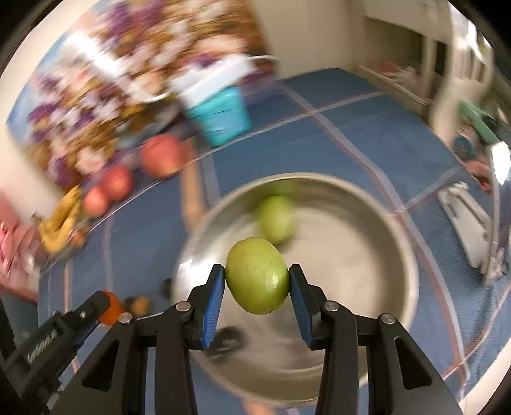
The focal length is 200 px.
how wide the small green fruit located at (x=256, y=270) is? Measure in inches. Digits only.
1.4

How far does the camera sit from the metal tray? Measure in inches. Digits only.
7.3

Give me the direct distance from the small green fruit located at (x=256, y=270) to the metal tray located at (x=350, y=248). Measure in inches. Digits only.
5.0

